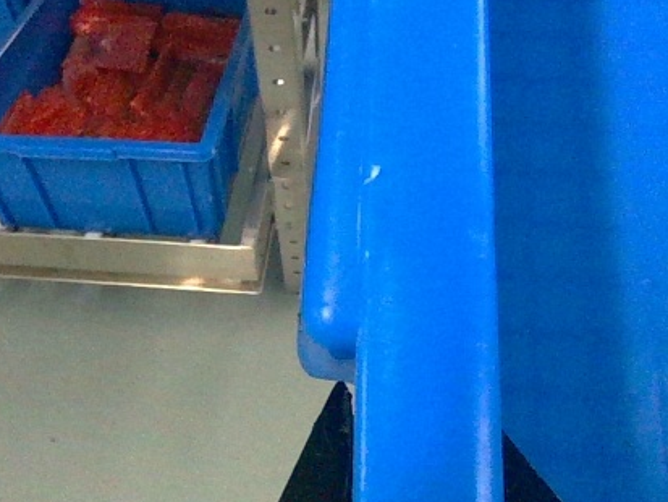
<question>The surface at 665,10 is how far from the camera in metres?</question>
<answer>0.273</answer>
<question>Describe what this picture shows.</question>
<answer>A large, glossy blue plastic edge fills the right side of the view, with a metal rack on the left holding a blue bin of red packets above a pale floor.</answer>
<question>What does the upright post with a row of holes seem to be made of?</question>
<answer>Metal</answer>
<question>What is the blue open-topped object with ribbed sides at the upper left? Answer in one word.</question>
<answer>Bin</answer>
